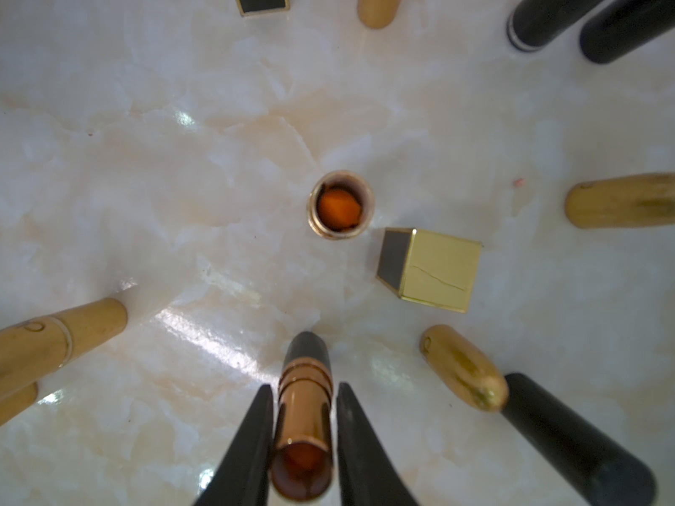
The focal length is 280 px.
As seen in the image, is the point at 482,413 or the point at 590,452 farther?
the point at 482,413

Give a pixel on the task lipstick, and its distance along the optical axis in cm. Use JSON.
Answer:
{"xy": [303, 429], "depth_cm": 7.2}

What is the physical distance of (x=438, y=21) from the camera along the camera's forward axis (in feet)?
0.420

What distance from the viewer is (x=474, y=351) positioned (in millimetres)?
117

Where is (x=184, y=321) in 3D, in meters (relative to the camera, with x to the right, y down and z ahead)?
(-0.073, 0.030, 0.128)

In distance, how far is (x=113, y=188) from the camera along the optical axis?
0.397 ft

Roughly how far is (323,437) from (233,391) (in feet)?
0.255

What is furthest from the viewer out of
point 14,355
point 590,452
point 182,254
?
point 182,254

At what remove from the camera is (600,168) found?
13.9 centimetres

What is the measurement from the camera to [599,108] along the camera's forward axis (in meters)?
0.137

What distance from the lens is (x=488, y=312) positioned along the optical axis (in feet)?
0.457

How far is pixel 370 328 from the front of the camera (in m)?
0.136

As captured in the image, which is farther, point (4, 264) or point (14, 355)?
point (4, 264)

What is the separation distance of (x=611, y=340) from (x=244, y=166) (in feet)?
0.595

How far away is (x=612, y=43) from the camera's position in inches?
4.94

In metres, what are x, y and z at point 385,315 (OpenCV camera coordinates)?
(0.021, 0.026, 0.136)

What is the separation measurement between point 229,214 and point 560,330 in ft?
0.520

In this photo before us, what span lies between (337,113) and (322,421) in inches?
4.44
